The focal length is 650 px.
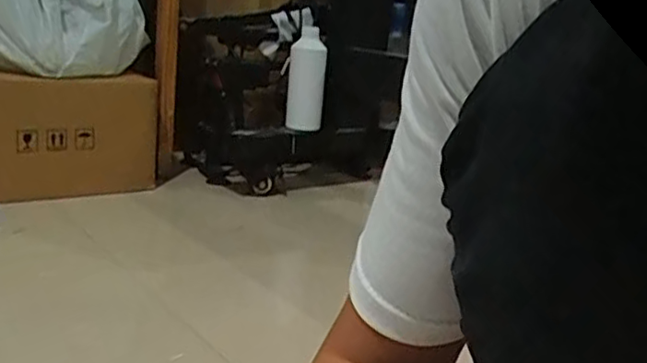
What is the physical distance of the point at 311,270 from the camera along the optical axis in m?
1.383

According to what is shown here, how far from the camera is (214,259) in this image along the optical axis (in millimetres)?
1177

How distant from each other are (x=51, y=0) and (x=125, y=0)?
157 millimetres

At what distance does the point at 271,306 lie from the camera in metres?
1.299

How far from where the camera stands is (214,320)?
1.193 m

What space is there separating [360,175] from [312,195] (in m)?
0.203

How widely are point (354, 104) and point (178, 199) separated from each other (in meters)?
0.473

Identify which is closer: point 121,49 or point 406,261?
point 406,261

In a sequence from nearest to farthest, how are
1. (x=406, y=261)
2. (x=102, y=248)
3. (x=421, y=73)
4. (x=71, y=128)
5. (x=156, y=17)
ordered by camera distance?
(x=421, y=73), (x=406, y=261), (x=102, y=248), (x=71, y=128), (x=156, y=17)

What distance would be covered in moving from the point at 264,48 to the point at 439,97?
126.7 centimetres

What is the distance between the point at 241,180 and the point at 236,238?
0.985 feet

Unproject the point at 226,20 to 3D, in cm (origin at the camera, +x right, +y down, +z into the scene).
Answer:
(-23.8, -39.4, 159.5)

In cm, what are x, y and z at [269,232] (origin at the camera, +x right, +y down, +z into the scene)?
(-10.8, 10.3, 130.7)

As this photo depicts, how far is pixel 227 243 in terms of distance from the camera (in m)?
1.219

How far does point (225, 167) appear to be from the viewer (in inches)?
61.01

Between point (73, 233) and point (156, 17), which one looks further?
point (156, 17)

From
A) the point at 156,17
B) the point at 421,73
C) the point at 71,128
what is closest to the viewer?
the point at 421,73

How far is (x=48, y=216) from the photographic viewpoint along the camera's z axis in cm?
116.5

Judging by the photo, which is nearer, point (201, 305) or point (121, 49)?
point (201, 305)

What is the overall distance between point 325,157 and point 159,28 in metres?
0.476

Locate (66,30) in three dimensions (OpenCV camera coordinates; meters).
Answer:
(-0.533, -0.313, 1.353)

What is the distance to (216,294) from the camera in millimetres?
1191

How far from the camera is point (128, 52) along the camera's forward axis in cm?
135.9
